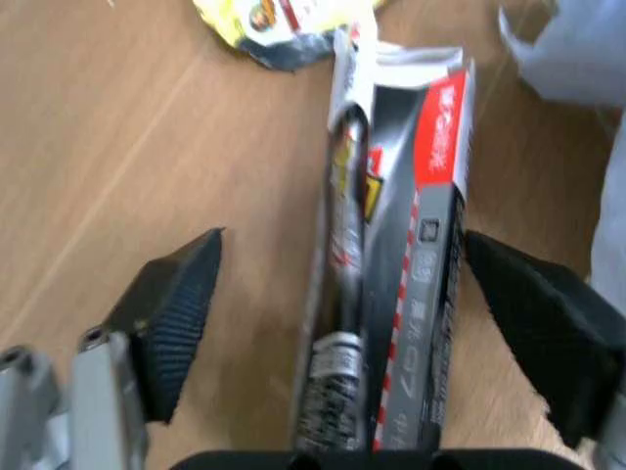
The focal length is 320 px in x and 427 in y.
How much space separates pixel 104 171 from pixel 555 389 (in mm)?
202

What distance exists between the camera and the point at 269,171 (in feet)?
0.512

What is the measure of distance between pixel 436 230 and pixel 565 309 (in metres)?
0.047

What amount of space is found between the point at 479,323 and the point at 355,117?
0.261ft

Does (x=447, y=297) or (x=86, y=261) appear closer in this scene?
(x=447, y=297)

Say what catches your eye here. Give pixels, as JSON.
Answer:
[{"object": "flattened silver-and-red packet", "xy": [401, 244]}]

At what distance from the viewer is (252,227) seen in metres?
0.150

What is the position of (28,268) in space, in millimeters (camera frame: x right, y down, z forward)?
(-144, 12, 159)

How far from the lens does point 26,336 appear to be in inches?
5.89

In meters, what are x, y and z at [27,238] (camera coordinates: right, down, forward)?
(-0.148, 0.000, 0.164)

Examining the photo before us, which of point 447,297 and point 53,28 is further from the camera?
point 53,28

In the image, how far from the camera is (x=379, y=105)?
5.56 inches

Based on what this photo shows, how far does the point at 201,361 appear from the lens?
5.40 inches

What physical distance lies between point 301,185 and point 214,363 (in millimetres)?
72

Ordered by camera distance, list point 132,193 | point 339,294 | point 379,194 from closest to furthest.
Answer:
1. point 339,294
2. point 379,194
3. point 132,193

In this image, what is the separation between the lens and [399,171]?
0.131 meters

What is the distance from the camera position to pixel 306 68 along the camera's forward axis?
16.9 cm

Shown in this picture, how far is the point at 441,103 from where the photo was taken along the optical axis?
134mm
